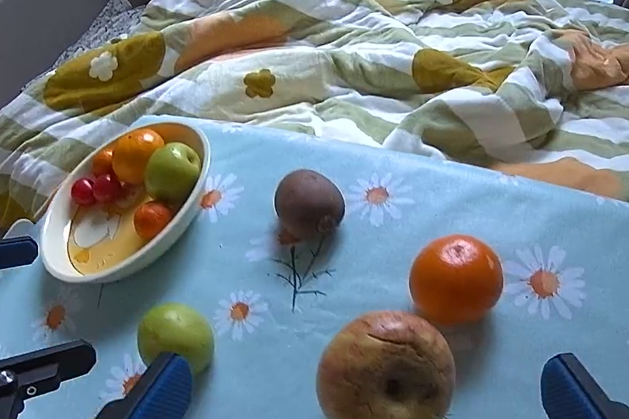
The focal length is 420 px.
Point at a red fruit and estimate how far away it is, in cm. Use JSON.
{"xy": [85, 186], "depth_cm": 36.0}
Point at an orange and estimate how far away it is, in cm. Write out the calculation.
Location: (457, 281)
Edge pixels: (408, 285), (502, 273)
Apparent size = sqrt((502 - 408)^2 + (285 - 273)^2) = 95 px
True size ≈ 5.6 cm
Depth = focal length * true size / apparent size = 420 * 5.6 / 95 = 24.8 cm
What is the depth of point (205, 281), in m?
0.305
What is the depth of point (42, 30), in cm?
90.5
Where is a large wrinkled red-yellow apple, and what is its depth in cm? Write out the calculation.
Location: (386, 376)
Edge pixels: (316, 380), (454, 380)
Apparent size = 454 - 316 = 138 px
True size ≈ 6.6 cm
Depth = focal length * true size / apparent size = 420 * 6.6 / 138 = 20.1 cm
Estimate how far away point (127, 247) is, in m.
0.330
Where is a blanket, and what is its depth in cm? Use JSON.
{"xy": [416, 55], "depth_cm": 69.7}
